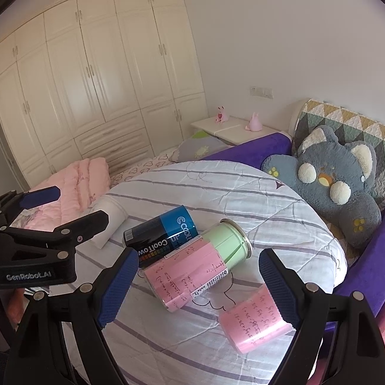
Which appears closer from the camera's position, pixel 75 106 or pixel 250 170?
pixel 250 170

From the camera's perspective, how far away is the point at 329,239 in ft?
0.793

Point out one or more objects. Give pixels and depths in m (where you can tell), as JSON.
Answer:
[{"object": "round striped table", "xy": [201, 184], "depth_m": 0.433}, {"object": "white wardrobe", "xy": [83, 89], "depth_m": 1.419}, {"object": "white cup", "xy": [112, 215]}, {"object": "grey plush cat", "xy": [337, 184], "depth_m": 0.551}, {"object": "pink cup", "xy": [256, 320], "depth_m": 0.134}]

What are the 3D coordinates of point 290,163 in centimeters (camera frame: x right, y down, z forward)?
(45.8, -14.0, 76.6)

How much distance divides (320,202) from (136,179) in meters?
0.696

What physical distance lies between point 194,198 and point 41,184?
1.571m

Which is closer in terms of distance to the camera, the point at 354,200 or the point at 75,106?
the point at 354,200

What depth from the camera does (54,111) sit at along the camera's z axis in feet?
4.490

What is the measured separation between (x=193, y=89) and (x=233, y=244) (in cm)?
214.1

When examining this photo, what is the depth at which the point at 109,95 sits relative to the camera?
1584 millimetres

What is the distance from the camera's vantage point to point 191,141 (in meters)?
1.424

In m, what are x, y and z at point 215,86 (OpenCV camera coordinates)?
(0.239, -1.152, 1.736)

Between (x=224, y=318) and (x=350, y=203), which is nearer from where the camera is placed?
(x=224, y=318)

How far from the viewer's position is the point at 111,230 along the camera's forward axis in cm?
33.3

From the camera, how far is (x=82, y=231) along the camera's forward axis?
0.120 m

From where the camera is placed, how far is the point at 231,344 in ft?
0.434

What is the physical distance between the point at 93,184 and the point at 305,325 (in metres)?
1.283

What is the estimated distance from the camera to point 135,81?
163.0 cm
